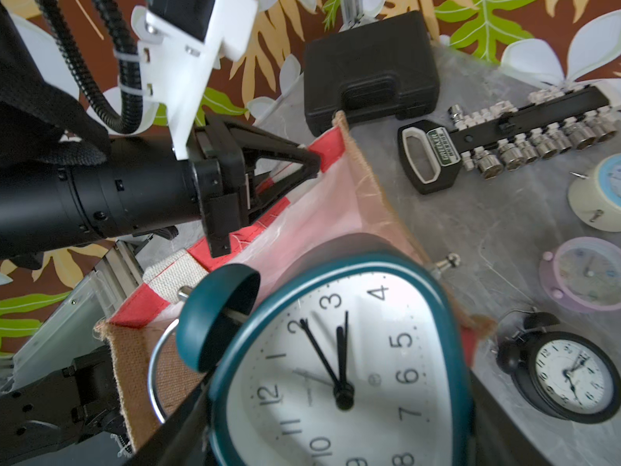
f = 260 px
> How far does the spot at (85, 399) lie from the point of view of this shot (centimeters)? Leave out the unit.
30
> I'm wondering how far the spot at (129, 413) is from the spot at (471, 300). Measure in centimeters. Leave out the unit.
39
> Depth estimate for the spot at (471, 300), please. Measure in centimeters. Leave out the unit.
35
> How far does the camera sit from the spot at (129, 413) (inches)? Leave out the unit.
8
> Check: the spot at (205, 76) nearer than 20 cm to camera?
yep
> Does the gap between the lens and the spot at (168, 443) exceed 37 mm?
yep
